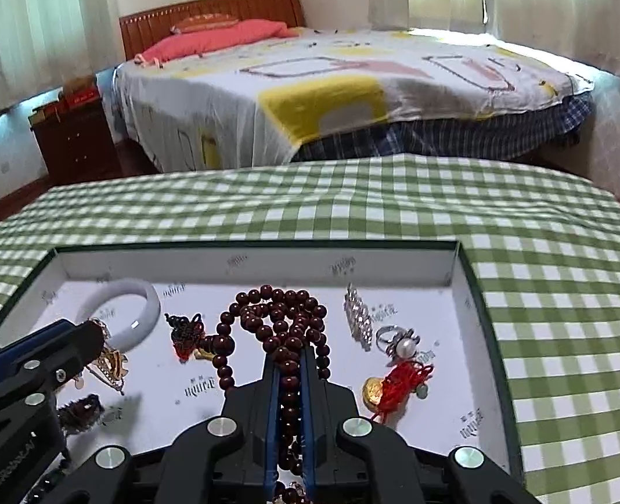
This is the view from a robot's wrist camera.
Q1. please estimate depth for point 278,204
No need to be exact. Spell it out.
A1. Three hundred twenty-eight millimetres

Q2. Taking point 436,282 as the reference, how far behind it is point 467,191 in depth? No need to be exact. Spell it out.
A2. One hundred forty-five millimetres

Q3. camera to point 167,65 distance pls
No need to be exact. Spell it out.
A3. One thousand four hundred seventy-three millimetres

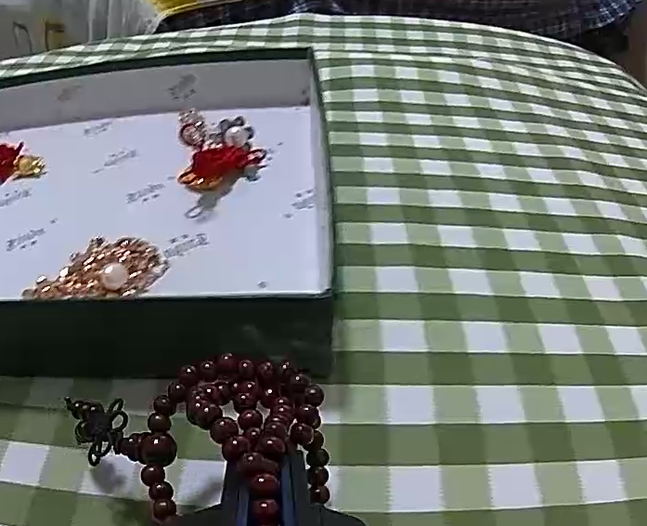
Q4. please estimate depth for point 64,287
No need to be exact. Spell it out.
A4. Two hundred one millimetres

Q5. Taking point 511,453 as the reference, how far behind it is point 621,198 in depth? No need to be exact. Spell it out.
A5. One hundred seventeen millimetres

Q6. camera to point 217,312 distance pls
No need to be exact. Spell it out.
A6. One hundred fifty-five millimetres

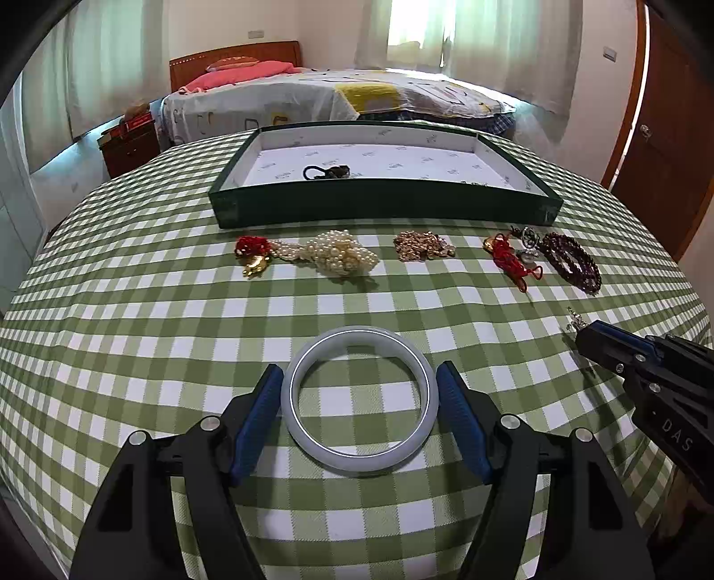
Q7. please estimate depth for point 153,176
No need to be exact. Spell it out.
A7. Three hundred nine millimetres

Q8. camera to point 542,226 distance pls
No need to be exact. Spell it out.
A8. Two hundred forty-two millimetres

